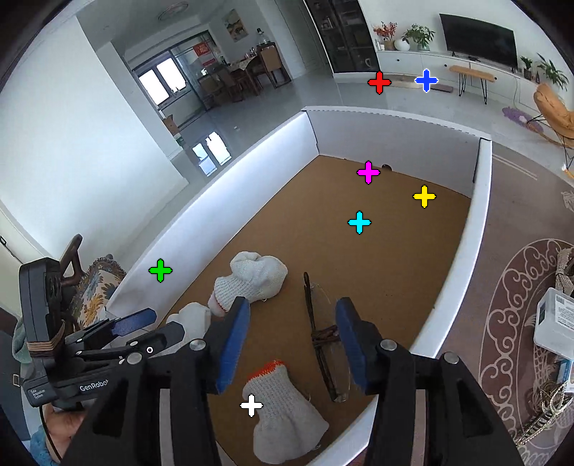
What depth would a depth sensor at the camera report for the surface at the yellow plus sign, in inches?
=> 10.1
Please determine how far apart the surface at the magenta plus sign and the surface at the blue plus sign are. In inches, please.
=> 109.1
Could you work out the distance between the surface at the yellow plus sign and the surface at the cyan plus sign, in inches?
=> 4.0
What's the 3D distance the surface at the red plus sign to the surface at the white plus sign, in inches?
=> 120.3
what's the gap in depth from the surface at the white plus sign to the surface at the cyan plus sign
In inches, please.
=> 3.3
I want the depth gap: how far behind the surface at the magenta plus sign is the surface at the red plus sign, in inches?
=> 66.1
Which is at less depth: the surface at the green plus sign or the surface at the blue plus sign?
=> surface at the green plus sign
